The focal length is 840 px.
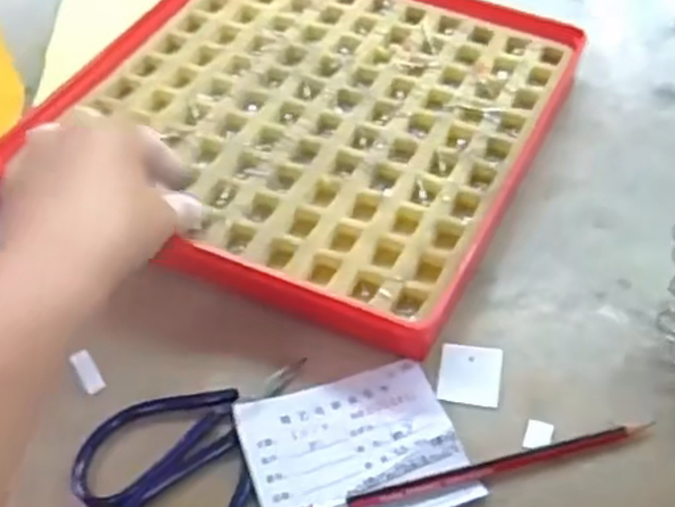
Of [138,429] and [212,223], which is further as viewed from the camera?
[212,223]

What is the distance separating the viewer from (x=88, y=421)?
43.0 centimetres

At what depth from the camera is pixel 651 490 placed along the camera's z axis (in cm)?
37.2

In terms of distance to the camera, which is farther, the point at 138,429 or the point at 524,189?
the point at 524,189

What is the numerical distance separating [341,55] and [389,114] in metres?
0.065

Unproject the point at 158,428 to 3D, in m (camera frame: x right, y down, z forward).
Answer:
(-0.085, 0.085, 0.417)

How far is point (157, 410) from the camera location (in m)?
0.419

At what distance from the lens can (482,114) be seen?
20.59 inches

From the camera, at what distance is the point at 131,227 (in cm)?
38.5

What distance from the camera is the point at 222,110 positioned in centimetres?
53.6

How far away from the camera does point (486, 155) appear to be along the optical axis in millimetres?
511

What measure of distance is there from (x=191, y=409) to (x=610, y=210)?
0.264 m

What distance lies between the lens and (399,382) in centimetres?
42.4

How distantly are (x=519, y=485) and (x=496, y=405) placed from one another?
43 mm

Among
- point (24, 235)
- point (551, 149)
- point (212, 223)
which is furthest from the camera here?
point (551, 149)

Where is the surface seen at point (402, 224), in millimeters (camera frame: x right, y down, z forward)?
(37, -16, 478)

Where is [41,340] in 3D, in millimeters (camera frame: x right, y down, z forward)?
(-114, 35, 345)

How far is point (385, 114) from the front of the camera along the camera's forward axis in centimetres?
52.7

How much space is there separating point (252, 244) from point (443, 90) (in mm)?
164

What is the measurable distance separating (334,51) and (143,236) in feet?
0.770

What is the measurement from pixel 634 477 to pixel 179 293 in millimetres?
264

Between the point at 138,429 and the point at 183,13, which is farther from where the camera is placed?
the point at 183,13

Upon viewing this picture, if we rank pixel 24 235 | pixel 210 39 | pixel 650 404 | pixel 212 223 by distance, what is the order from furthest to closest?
1. pixel 210 39
2. pixel 212 223
3. pixel 650 404
4. pixel 24 235
